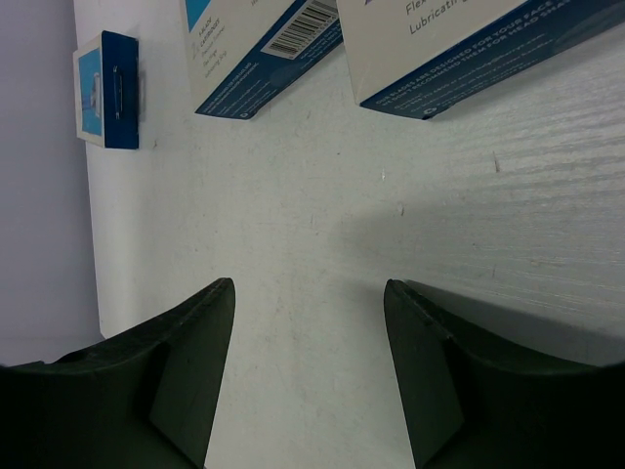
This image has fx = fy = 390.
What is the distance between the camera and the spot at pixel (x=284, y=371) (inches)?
8.7 in

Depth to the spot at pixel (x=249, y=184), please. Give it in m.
0.235 m

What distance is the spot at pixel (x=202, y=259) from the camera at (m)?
0.302 m

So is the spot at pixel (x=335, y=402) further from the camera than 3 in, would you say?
yes

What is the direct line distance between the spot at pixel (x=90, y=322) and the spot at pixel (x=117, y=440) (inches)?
31.1 in

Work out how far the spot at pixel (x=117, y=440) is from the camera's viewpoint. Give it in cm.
6.5 cm

